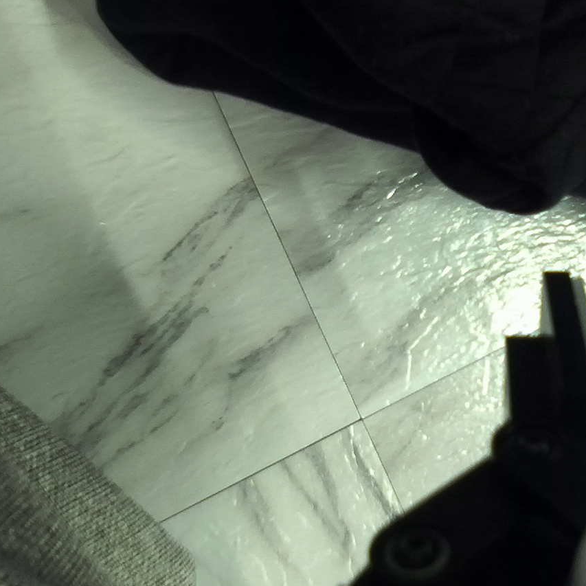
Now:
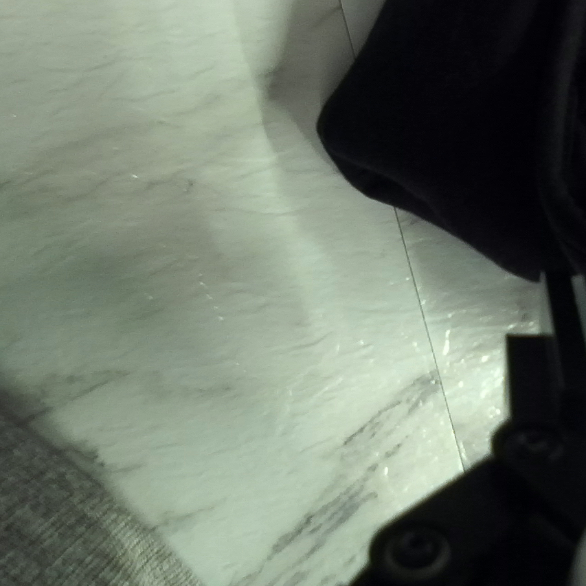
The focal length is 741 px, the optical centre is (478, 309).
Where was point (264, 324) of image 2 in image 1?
[52, 141]
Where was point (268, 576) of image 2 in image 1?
[104, 402]
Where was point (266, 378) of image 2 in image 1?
[66, 198]
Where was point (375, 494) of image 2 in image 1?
[206, 309]
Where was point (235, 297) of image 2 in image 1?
[16, 114]
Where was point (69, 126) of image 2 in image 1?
out of view
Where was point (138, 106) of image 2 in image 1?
out of view
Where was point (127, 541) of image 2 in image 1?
out of view
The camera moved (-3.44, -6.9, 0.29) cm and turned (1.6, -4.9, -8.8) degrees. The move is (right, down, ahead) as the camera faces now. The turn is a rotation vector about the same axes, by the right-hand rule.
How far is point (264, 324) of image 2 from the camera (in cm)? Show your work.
Match in image 1: (52, 141)
Lens distortion: small
Without the rotation = (52, 141) rotated by (-1.6, 4.9, 8.8) degrees = (162, 114)
Disparity in y = 114 - 324 = -210 px
Pixels from centre = 114 - 309 = -195 px
Depth = (focal length * move down - pixels from centre * move ahead) / disparity = (741 * (-6.9) - (-195) * 0.29) / (-210) = (-5112.9 - (-56.55)) / (-210) = -5056.35 / (-210) = 24.1 cm
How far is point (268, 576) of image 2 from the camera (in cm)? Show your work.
Match in image 1: (104, 402)
Lens distortion: small
Without the rotation = (104, 402) rotated by (-1.6, 4.9, 8.8) degrees = (168, 367)
Disparity in y = 367 - 576 = -209 px
Pixels from centre = 367 - 309 = 58 px
Depth = (focal length * move down - pixels from centre * move ahead) / disparity = (741 * (-6.9) - 58 * 0.29) / (-209) = (-5112.9 - 16.82) / (-209) = -5129.72 / (-209) = 24.5 cm
